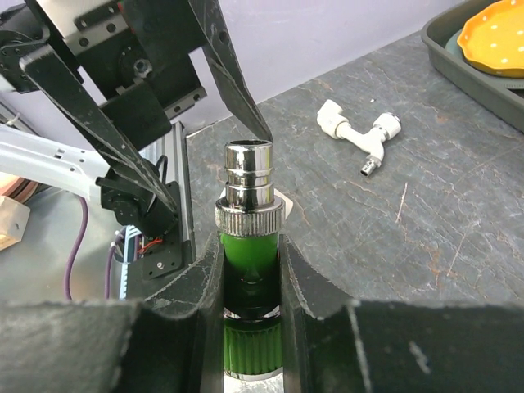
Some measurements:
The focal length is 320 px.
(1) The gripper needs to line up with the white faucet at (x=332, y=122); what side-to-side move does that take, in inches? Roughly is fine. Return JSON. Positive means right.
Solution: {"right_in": 5}
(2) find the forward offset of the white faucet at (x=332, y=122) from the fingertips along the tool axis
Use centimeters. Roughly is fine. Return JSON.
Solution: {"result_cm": 36}
